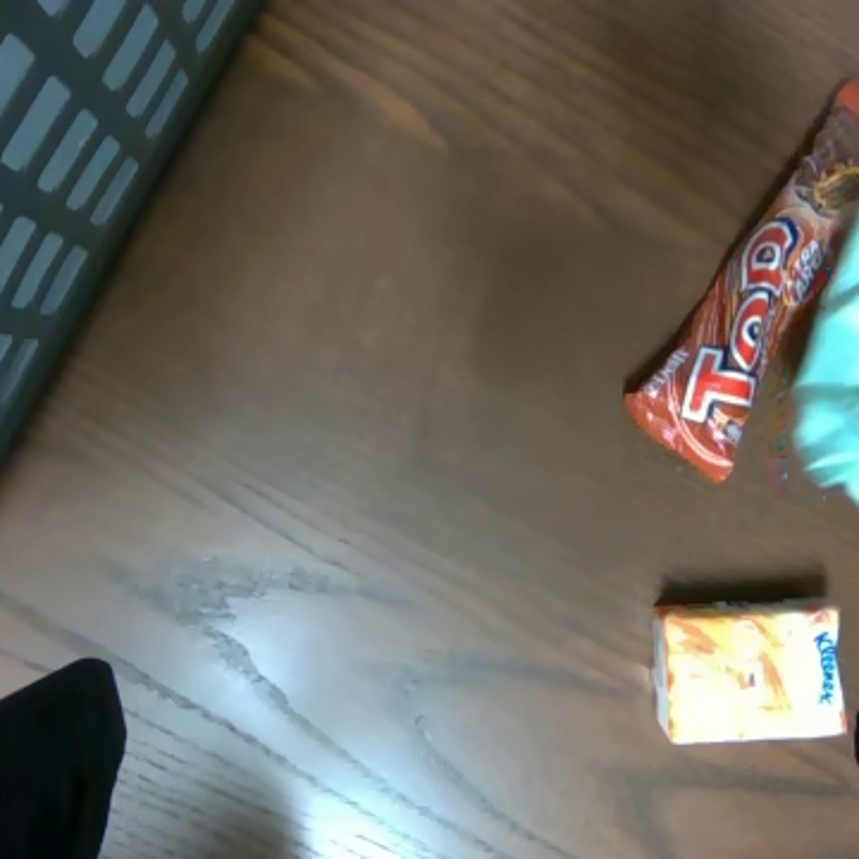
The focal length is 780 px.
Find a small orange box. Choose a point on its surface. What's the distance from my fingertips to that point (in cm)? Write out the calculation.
Where the fingertips would meet: at (480, 706), depth ≈ 9.5 cm
Small orange box: at (750, 681), depth ≈ 30.7 cm
Forward = object depth − fingertip depth = 30.7 − 9.5 = 21.2 cm
Right of the fingertips ≈ 10.5 cm
Down from the fingertips ≈ 6.5 cm
Distance = √(forward² + right² + down²) = √(21.2² + 10.5² + 6.5²) = 24.5 cm
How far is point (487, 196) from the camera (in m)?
0.333
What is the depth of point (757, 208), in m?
0.341
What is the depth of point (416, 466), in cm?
32.9
